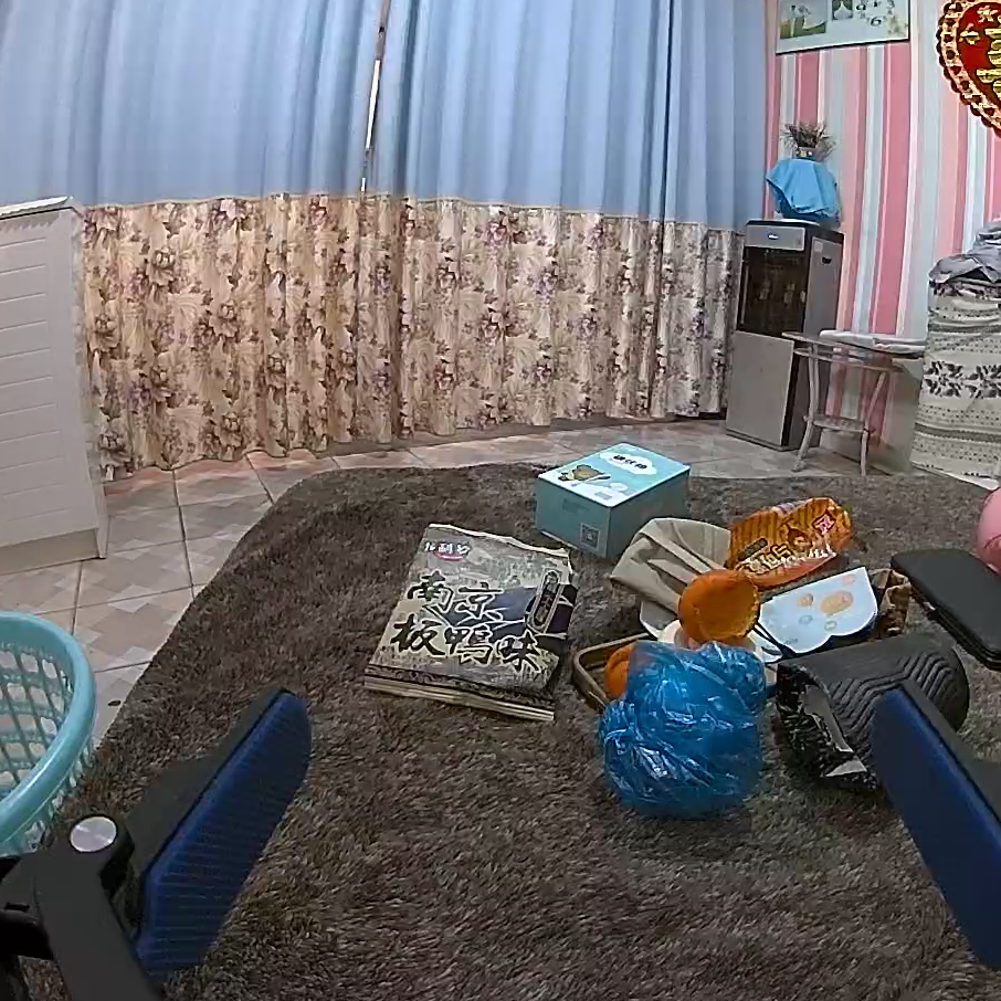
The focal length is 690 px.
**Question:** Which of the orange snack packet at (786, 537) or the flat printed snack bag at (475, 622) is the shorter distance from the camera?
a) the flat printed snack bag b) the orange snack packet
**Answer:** a

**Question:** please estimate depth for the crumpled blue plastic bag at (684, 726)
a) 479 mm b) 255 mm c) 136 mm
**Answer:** b

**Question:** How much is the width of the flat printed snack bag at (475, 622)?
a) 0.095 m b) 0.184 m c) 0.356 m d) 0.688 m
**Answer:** a

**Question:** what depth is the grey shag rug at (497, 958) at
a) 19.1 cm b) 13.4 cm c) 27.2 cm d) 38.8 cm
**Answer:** a

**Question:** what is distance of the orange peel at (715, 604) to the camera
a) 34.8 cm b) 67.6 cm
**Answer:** a

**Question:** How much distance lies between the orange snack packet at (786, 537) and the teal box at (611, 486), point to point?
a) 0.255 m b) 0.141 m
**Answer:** b

